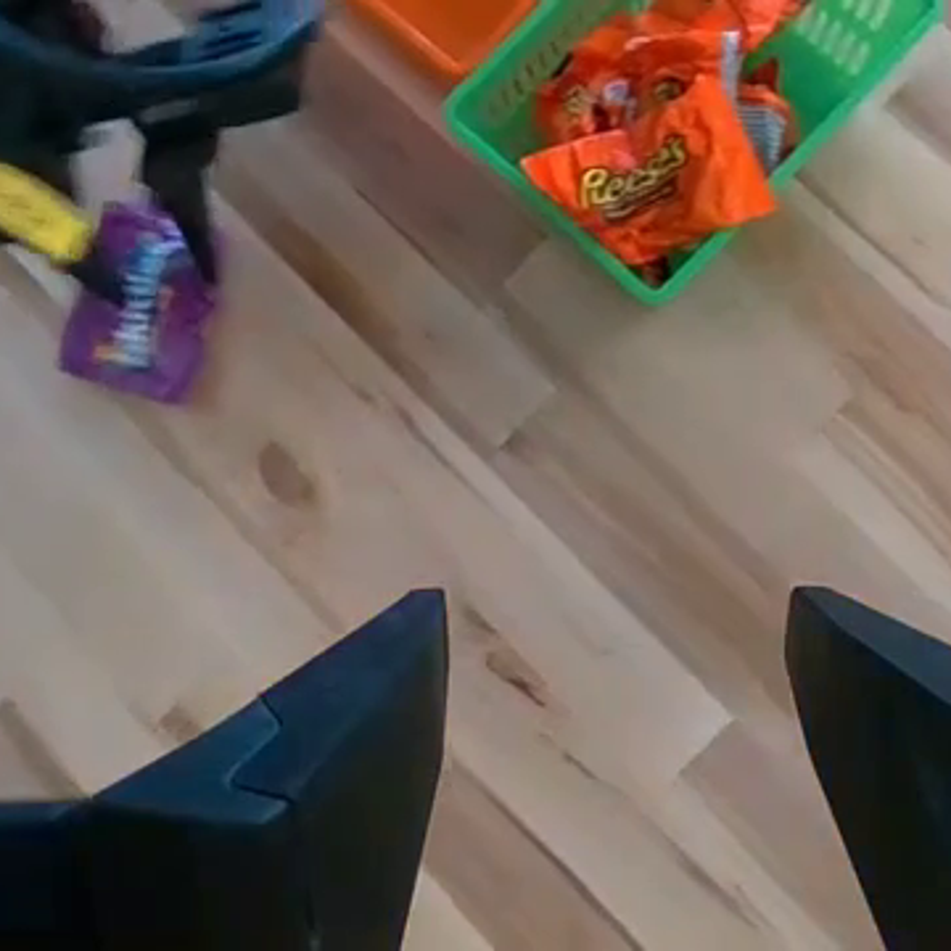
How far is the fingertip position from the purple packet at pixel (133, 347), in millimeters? Approximately 339 mm.
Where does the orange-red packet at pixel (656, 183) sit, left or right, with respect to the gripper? Right.
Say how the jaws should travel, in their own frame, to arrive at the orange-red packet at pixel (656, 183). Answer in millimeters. 25 mm right, 47 mm up, 229 mm forward.
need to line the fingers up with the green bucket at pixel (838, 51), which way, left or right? Right.
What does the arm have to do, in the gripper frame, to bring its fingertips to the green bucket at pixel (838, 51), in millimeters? 104 mm right, 97 mm up, 294 mm forward.
